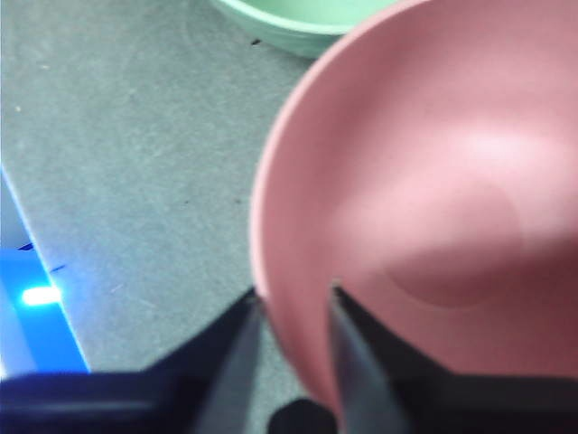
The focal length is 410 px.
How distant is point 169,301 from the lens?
0.210m

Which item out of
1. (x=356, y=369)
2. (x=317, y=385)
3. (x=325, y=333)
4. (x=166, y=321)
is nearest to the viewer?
(x=356, y=369)

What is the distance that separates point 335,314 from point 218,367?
0.041 metres

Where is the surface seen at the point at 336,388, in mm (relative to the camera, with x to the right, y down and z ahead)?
(12, 52, 124)

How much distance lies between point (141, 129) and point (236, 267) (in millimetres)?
87

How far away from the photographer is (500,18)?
12.7cm

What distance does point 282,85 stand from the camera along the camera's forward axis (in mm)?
210

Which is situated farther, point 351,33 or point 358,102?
point 358,102

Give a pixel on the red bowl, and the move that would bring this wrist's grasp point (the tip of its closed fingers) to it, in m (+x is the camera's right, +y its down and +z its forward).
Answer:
[433,180], offset (0.062, -0.042, 0.052)

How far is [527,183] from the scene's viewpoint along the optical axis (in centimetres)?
17.9

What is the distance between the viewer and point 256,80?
0.692 ft

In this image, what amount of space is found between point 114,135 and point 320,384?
16.7 centimetres

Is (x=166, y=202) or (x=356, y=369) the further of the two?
(x=166, y=202)

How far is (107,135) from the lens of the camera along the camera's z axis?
0.214m

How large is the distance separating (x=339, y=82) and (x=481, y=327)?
0.120m

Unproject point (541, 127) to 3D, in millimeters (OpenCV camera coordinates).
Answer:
(99, -36, 165)

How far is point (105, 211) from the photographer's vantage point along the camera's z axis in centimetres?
21.3

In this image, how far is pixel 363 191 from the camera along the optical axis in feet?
0.584
